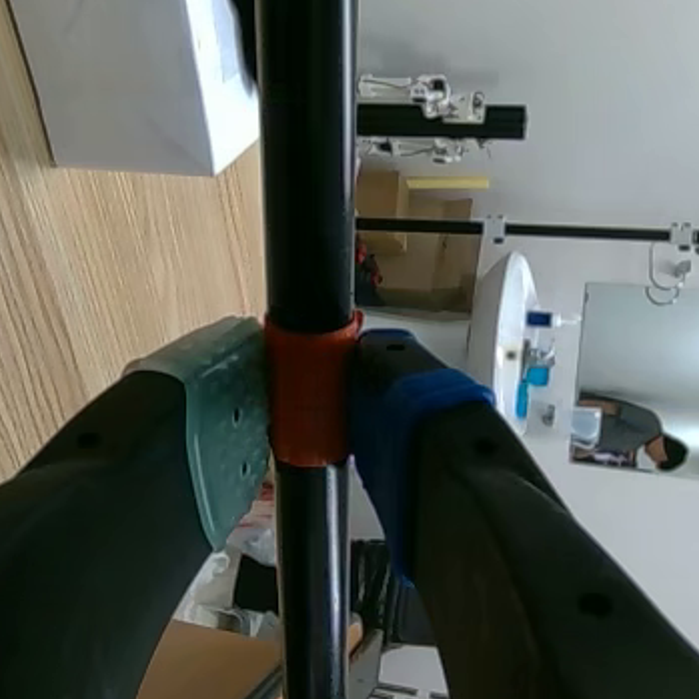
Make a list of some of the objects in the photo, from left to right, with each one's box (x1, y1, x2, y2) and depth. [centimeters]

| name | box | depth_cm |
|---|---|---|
| cardboard box | [355, 166, 411, 256] | 230.7 |
| white plastic part | [357, 136, 481, 166] | 201.8 |
| white plastic part | [357, 74, 487, 124] | 177.6 |
| white sink | [467, 252, 537, 433] | 215.8 |
| white plastic part | [483, 214, 507, 246] | 124.4 |

